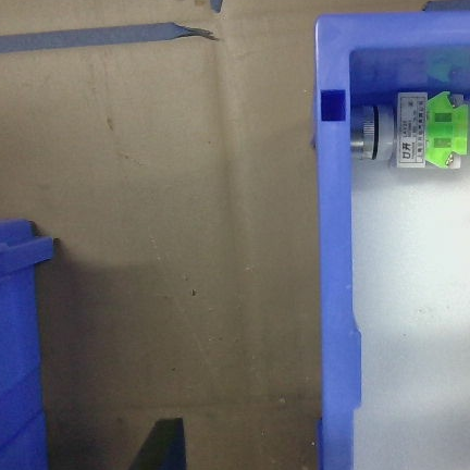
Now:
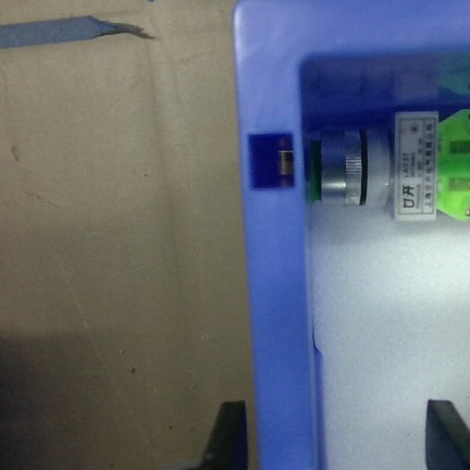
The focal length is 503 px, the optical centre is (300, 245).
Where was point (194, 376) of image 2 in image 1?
[240, 298]
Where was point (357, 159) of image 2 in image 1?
[371, 124]
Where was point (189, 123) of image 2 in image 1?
[243, 103]
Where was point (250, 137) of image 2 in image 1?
[322, 92]
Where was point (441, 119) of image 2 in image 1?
[429, 97]
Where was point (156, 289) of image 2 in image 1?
[213, 229]
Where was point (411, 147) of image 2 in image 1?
[409, 116]
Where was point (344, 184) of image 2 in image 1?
[362, 142]
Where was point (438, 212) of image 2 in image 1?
[427, 162]
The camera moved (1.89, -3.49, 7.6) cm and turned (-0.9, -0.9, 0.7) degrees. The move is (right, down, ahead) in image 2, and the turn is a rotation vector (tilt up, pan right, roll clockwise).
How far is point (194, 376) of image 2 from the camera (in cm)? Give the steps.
In image 1: (240, 298)
Lens distortion: small
Corrected for the turn = (240, 298) rotated by (0.9, 0.9, -0.7) degrees = (249, 291)
Parallax in y = 291 − 376 = -85 px
Pixels from centre = 291 − 245 = 46 px
Depth = (focal length × move down − pixels from centre × move ahead) / parallax = (503 × (-3.49) − 46 × 7.6) / (-85) = (-1755.47 − 349.6) / (-85) = -2105.07 / (-85) = 24.8 cm
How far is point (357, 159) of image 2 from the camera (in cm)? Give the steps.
In image 1: (371, 124)
Lens distortion: small
Corrected for the turn = (371, 124) rotated by (0.9, 0.9, -0.7) degrees = (378, 114)
Parallax in y = 114 − 159 = -45 px
Pixels from centre = 114 − 245 = -131 px
Depth = (focal length × move down − pixels from centre × move ahead) / parallax = (503 × (-3.49) − (-131) × 7.6) / (-45) = (-1755.47 − (-995.6)) / (-45) = -759.87 / (-45) = 16.9 cm
